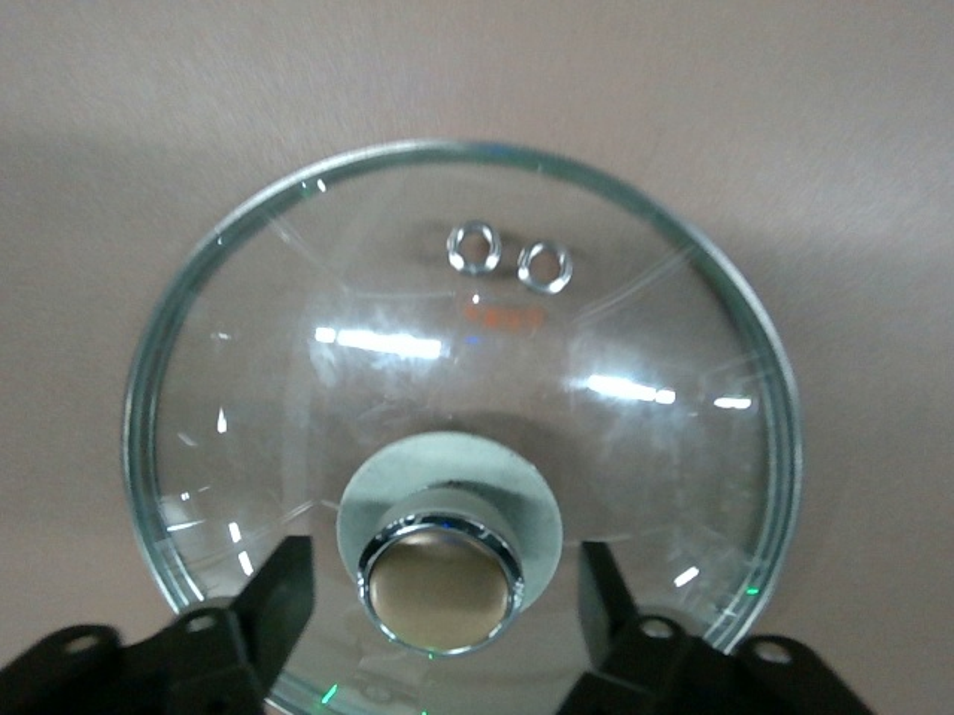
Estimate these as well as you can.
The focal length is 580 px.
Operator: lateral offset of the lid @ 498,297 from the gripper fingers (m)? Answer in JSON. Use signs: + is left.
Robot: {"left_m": -0.016}
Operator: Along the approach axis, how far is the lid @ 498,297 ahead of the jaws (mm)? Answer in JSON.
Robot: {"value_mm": 35}
